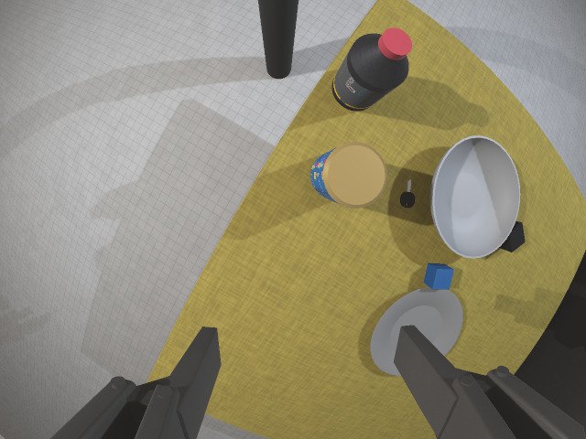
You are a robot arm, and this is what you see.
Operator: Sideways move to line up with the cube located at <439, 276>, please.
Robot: Roughly 22.2 cm to the right.
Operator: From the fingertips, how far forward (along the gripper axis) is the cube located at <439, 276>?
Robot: About 26.1 cm along the axis.
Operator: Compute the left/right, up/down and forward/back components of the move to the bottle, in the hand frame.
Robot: 7.6 cm to the right, 18.3 cm up and 16.2 cm forward.
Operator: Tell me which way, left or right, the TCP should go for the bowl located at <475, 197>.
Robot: Right, judging by the image.
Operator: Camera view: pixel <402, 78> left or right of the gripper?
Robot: For pixel <402, 78>, it's right.
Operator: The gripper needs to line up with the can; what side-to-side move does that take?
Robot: My estimate is 5.2 cm to the right.
